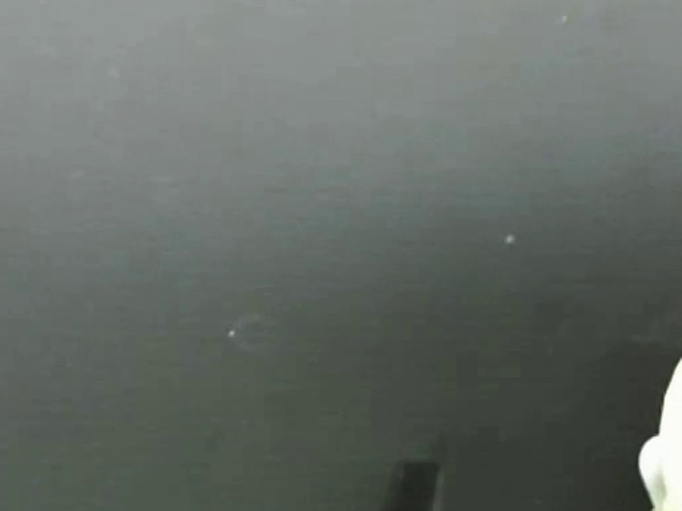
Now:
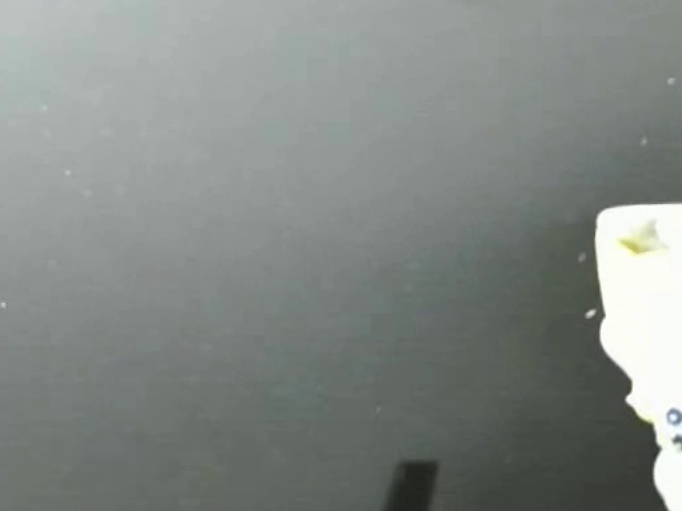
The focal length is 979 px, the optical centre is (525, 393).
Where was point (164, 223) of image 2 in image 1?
out of view
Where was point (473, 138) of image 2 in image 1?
out of view
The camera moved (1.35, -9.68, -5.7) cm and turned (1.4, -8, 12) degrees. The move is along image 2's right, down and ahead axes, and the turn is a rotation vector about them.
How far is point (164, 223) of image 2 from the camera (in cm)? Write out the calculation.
In image 1: out of view, so can't triangulate
Estimated depth ≈ 22.8 cm
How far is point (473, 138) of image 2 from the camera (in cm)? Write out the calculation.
In image 1: out of view, so can't triangulate
Estimated depth ≈ 21.0 cm
